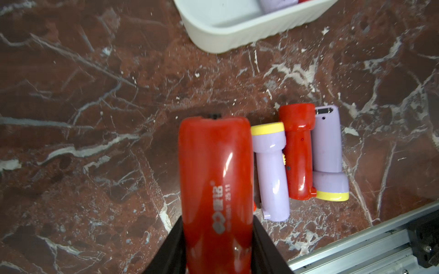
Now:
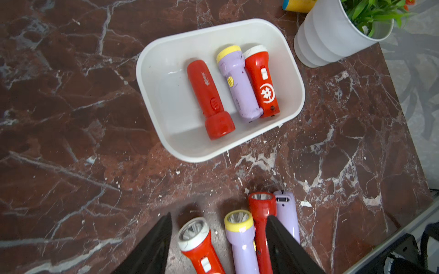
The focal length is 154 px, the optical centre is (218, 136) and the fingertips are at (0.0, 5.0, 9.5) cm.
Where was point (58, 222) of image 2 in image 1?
[79, 110]
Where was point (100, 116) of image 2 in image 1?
[115, 4]
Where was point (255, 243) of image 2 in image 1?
[285, 156]
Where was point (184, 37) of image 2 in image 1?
out of view
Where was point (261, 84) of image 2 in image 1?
out of view
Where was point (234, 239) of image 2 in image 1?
[260, 144]
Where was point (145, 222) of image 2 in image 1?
[162, 123]
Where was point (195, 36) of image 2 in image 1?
out of view
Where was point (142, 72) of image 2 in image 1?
out of view
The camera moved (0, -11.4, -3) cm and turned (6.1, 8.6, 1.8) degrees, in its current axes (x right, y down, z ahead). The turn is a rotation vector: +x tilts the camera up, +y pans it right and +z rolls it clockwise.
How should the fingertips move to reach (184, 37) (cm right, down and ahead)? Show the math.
In image 1: out of view, so can't triangulate
Depth by eye ≈ 21.3 cm
Right of the camera ≈ -4.7 cm
Down from the camera ≈ -12.9 cm
Offset = (right, down, depth) − fingertips = (-4.7, -12.9, 21.3) − (0.0, 5.0, 9.5) = (-4.7, -17.9, 11.8) cm
Would the fingertips close on that exact spot? no
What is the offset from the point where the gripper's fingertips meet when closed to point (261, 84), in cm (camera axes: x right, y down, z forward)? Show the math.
In image 1: out of view, so can't triangulate
Depth by eye ≈ 27.5 cm
Right of the camera ≈ 7.8 cm
Down from the camera ≈ -8.7 cm
Offset = (right, down, depth) − fingertips = (7.8, -8.7, 27.5) − (0.0, 5.0, 9.5) = (7.8, -13.7, 18.0) cm
Would the fingertips close on that exact spot? no
